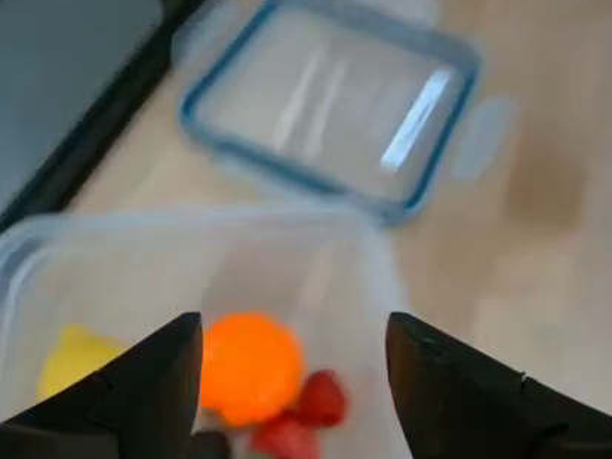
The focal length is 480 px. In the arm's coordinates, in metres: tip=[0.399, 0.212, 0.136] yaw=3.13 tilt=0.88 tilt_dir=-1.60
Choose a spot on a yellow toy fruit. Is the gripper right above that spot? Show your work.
Yellow toy fruit: at (82, 351)
Where the gripper would land: (273, 425)
Gap right in the picture ≈ -0.083 m
Gap up in the picture ≈ 0.029 m
Picture right, in the arm's axes = (cos(yaw), sin(yaw)) = (cos(3.13), sin(3.13)) = (-1.000, 0.012)
Picture up, in the arm's axes = (-sin(yaw), cos(yaw)) = (-0.012, -1.000)
Move = gap right * picture right + gap up * picture up = -0.083 * (-1.000, 0.012) + 0.029 * (-0.012, -1.000) = (0.083, -0.030) m
Goal = tip + move = (0.399, 0.212) + (0.083, -0.030) = (0.482, 0.182) m
Distance to move = sqrt(0.083^2 + (-0.030)^2) = 0.088 m
Lined up (within 0.02 m)? 0.088 >= 0.02, so no
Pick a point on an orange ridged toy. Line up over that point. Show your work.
Orange ridged toy: at (254, 363)
Where the gripper would land: (273, 425)
Gap right in the picture ≈ -0.009 m
Gap up in the picture ≈ 0.025 m
Picture right, in the arm's axes = (cos(yaw), sin(yaw)) = (cos(3.13), sin(3.13)) = (-1.000, 0.012)
Picture up, in the arm's axes = (-sin(yaw), cos(yaw)) = (-0.012, -1.000)
Move = gap right * picture right + gap up * picture up = -0.009 * (-1.000, 0.012) + 0.025 * (-0.012, -1.000) = (0.009, -0.025) m
Goal = tip + move = (0.399, 0.212) + (0.009, -0.025) = (0.408, 0.187) m
Distance to move = sqrt(0.009^2 + (-0.025)^2) = 0.027 m
Lined up to begin with (within 0.02 m)? 0.027 >= 0.02, so no
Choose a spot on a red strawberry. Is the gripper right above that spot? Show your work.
Red strawberry: at (323, 401)
Where the gripper would land: (273, 425)
Gap right in the picture ≈ 0.023 m
Gap up in the picture ≈ 0.012 m
Picture right, in the arm's axes = (cos(yaw), sin(yaw)) = (cos(3.13), sin(3.13)) = (-1.000, 0.012)
Picture up, in the arm's axes = (-sin(yaw), cos(yaw)) = (-0.012, -1.000)
Move = gap right * picture right + gap up * picture up = 0.023 * (-1.000, 0.012) + 0.012 * (-0.012, -1.000) = (-0.023, -0.012) m
Goal = tip + move = (0.399, 0.212) + (-0.023, -0.012) = (0.376, 0.200) m
Distance to move = sqrt((-0.023)^2 + (-0.012)^2) = 0.026 m
Lined up (within 0.02 m)? 0.026 >= 0.02, so no
